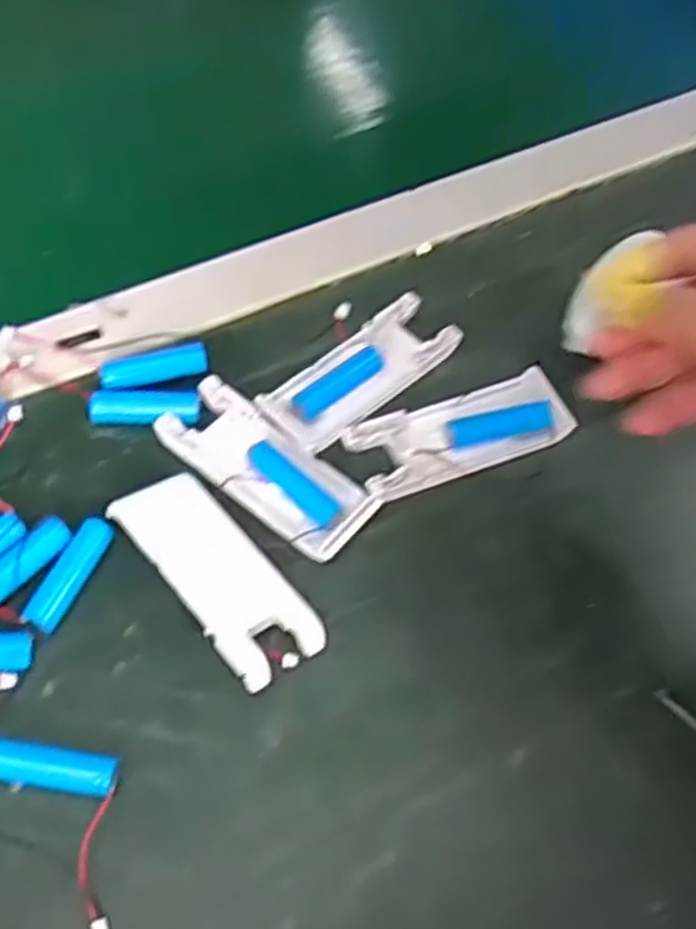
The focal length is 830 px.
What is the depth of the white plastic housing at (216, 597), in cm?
35.0
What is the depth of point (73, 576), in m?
0.347
